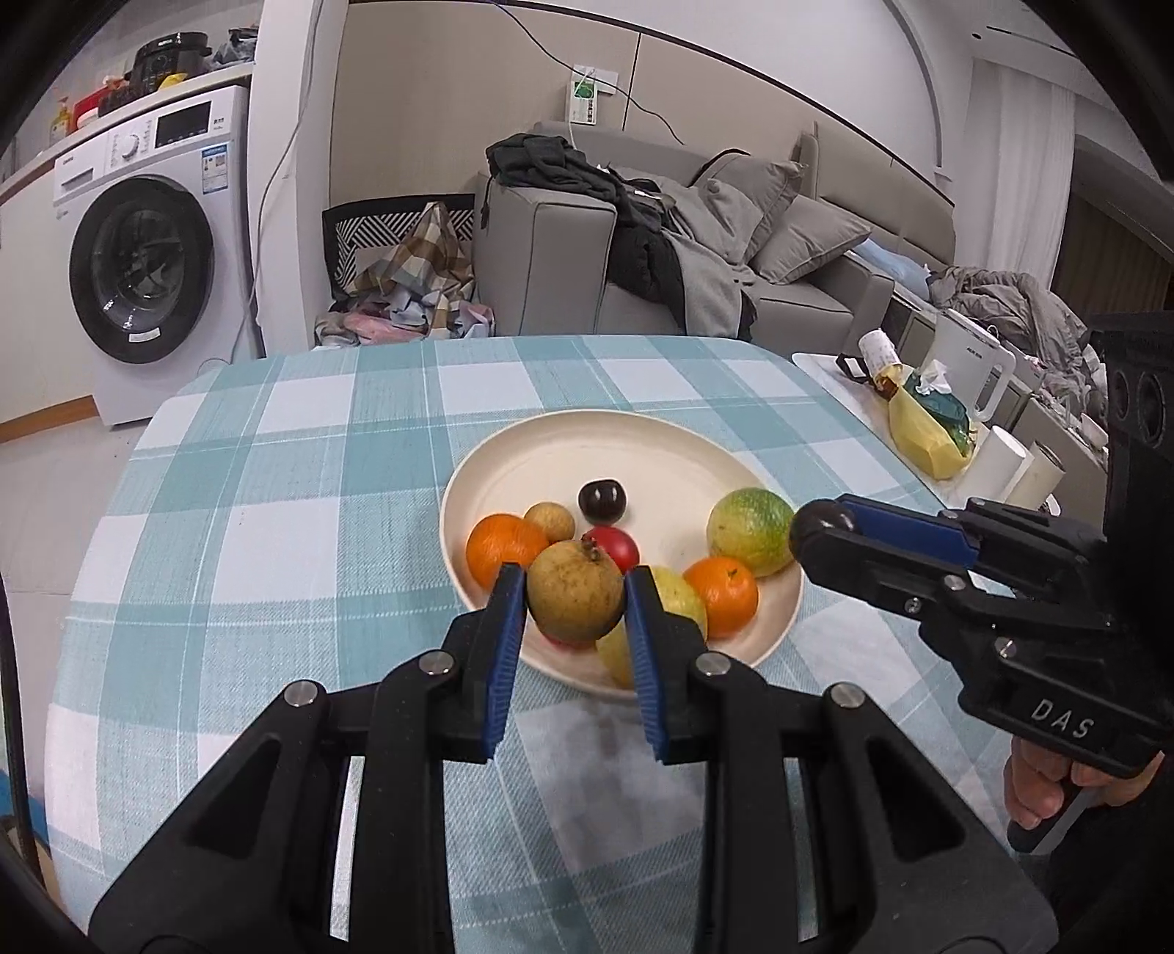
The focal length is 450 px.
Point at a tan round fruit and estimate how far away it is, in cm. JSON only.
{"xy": [572, 581], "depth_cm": 10.8}
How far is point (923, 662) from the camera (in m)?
0.20
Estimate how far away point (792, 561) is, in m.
0.23
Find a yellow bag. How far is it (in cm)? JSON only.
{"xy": [919, 435], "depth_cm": 51.9}
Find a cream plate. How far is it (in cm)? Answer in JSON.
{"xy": [674, 475], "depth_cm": 29.5}
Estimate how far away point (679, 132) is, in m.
1.38
